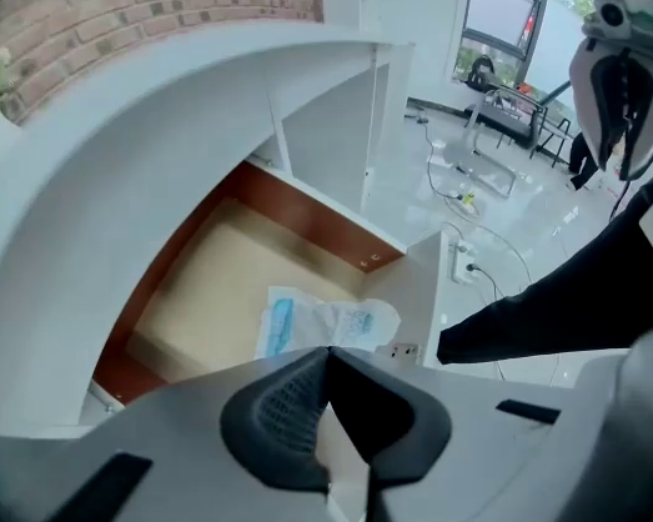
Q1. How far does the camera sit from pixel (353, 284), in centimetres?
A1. 32.1 centimetres.

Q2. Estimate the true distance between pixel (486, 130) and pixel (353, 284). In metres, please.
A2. 3.254 metres.

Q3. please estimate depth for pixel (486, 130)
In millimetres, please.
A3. 1821 millimetres.

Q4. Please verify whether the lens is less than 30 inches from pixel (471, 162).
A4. Nope.

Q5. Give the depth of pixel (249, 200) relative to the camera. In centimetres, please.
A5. 27.3 centimetres.

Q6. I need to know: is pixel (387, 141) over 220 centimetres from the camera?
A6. Nope.

